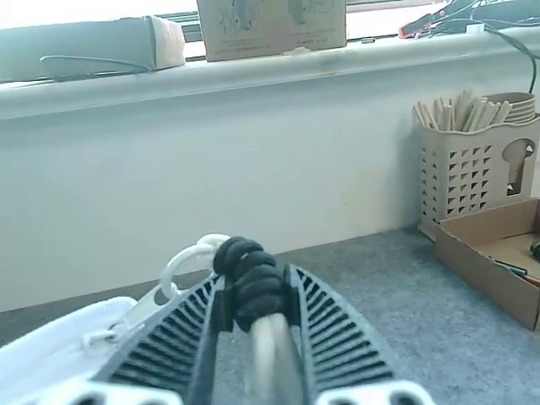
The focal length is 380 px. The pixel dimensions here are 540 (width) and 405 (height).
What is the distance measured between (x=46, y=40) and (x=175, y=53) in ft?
0.475

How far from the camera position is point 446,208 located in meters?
0.577

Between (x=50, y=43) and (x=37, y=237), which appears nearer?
(x=50, y=43)

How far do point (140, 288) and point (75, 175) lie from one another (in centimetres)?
18.1

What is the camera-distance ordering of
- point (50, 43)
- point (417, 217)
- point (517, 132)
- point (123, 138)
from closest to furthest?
point (50, 43)
point (123, 138)
point (517, 132)
point (417, 217)

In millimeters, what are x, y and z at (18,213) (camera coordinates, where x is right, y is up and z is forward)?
(-339, -13, 495)

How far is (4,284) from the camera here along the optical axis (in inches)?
20.65

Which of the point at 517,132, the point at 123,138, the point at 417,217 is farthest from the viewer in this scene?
the point at 417,217

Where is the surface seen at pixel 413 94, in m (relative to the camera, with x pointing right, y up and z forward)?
(0.202, 0.163, 0.575)

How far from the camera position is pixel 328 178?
0.584m

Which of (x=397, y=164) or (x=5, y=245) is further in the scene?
(x=397, y=164)

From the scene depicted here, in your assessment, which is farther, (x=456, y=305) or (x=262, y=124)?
(x=262, y=124)

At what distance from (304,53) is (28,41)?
33.0cm

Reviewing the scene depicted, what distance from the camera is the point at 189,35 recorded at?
57.1 centimetres

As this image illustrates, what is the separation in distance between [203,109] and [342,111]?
0.199m

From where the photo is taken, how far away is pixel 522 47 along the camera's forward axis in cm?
57.4

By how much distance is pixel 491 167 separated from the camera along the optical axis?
1.872 feet

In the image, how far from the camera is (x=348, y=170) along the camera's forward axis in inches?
23.16

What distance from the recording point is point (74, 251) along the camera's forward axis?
0.530 meters

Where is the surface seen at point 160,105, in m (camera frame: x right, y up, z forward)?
(-0.154, 0.126, 0.492)

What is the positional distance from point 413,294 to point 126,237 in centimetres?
39.7

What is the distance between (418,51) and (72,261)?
0.570 meters

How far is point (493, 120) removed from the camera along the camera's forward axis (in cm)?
56.2
